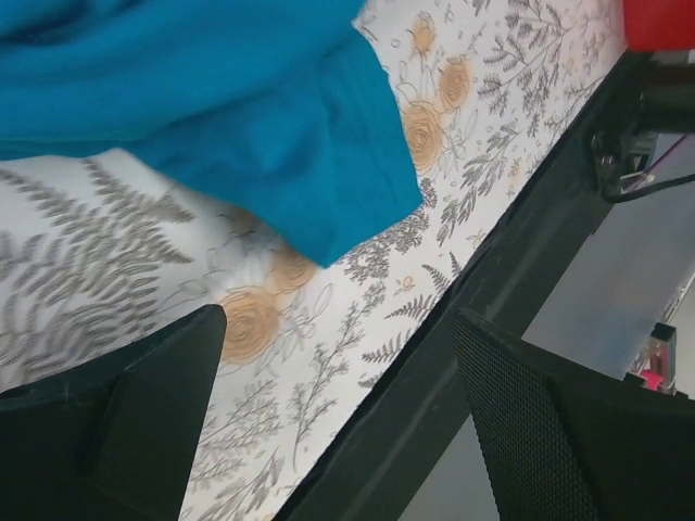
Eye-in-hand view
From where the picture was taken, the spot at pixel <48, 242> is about 15.3 cm away.
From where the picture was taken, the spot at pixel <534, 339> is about 42.7 cm away.
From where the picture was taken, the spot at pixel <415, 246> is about 27.6 cm away.
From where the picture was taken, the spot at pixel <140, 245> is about 17.3 cm away.
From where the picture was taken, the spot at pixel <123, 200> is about 16.4 cm away.
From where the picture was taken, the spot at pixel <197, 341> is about 12.4 cm away.
